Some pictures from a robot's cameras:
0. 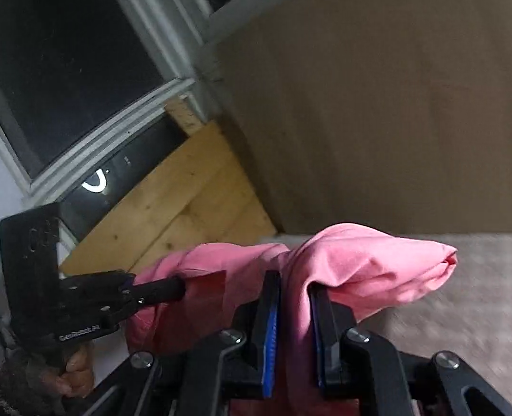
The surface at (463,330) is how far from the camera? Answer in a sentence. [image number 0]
The surface at (463,330) lies at roughly 9.7 in from the camera.

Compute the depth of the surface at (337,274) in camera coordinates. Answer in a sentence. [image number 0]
From the look of it, the surface at (337,274) is 4.0 in from the camera.

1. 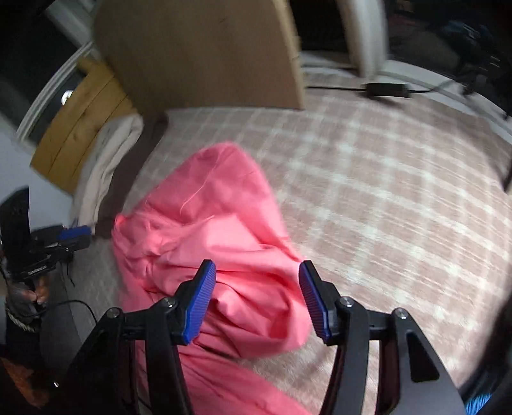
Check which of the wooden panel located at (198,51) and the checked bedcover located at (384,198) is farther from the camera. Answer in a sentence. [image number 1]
Of the wooden panel located at (198,51) and the checked bedcover located at (384,198), the one with the larger depth is the wooden panel.

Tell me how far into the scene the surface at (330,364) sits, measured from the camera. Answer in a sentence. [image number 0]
From the look of it, the surface at (330,364) is 2.5 in from the camera.

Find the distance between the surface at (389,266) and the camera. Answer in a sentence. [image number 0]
From the lens, the surface at (389,266) is about 4.1 in away.

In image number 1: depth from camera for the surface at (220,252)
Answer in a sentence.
From the lens, the surface at (220,252) is about 6.2 in away.

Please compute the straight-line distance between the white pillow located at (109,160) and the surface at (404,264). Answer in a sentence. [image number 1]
Between the white pillow located at (109,160) and the surface at (404,264), the distance is 17.6 in.

